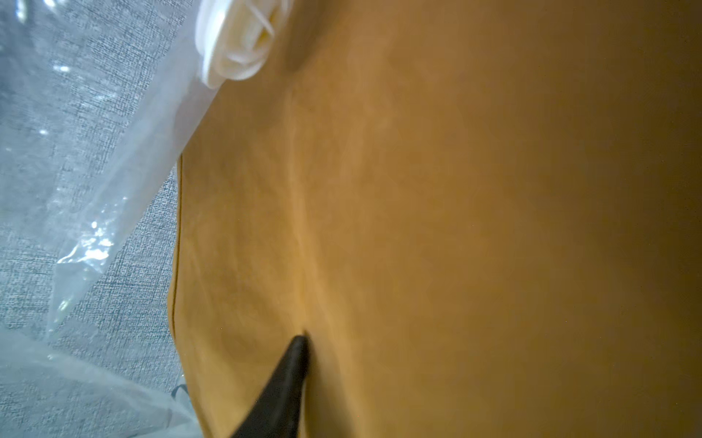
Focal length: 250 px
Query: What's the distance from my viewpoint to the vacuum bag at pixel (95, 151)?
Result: approx. 43.9 cm
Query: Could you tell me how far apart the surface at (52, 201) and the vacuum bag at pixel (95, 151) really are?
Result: approx. 10.2 cm
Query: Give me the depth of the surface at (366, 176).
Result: approx. 7.1 cm
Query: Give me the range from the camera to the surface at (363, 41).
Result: approx. 7.1 cm
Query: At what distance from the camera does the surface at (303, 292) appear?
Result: approx. 9.0 cm
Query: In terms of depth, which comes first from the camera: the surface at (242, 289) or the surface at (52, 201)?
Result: the surface at (242, 289)
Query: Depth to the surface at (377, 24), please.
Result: approx. 6.8 cm
